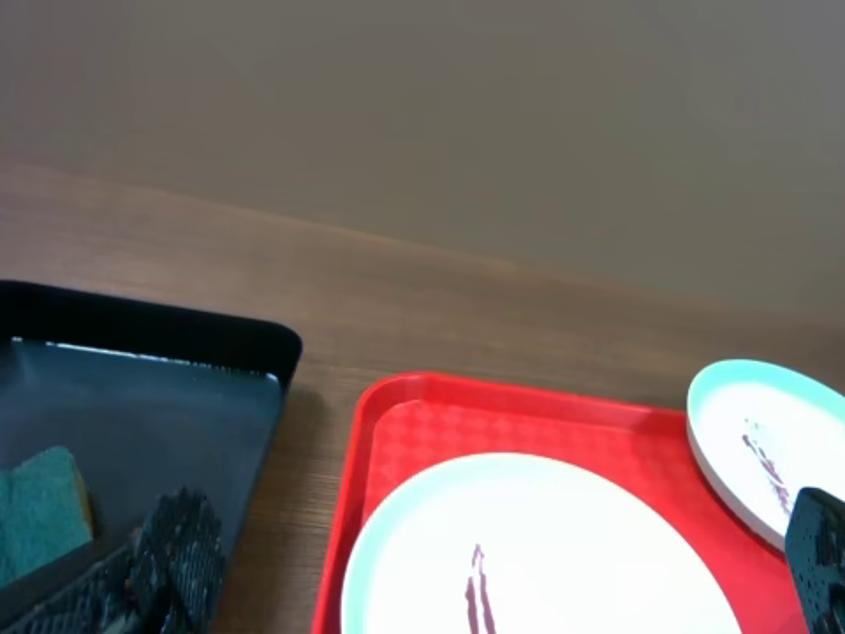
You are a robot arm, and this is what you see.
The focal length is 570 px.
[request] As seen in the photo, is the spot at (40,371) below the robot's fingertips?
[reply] no
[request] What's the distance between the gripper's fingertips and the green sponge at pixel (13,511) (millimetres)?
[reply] 236
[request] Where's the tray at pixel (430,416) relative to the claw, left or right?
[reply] left
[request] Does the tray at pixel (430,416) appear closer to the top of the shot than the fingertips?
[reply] yes
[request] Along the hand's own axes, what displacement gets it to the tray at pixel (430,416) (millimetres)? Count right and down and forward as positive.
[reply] [-49, 152, 239]
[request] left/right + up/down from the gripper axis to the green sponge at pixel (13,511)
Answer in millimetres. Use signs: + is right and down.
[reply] [-194, 95]
